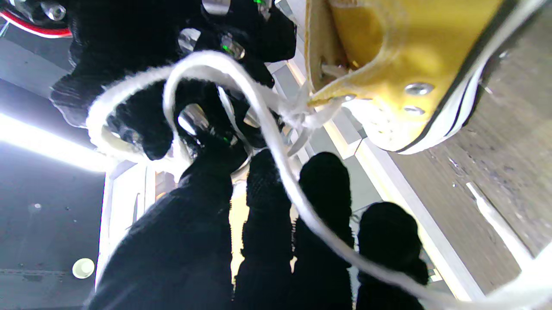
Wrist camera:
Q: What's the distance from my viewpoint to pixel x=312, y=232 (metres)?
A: Pixel x=312, y=232 sits about 0.099 m away.
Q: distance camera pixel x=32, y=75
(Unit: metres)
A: I'd estimate 2.430 m.
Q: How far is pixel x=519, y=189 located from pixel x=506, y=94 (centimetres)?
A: I get 6.4 cm.
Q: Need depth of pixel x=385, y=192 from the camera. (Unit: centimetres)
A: Depth: 48.9 cm.
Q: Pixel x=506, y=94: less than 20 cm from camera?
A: yep
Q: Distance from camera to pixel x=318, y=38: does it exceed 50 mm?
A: yep
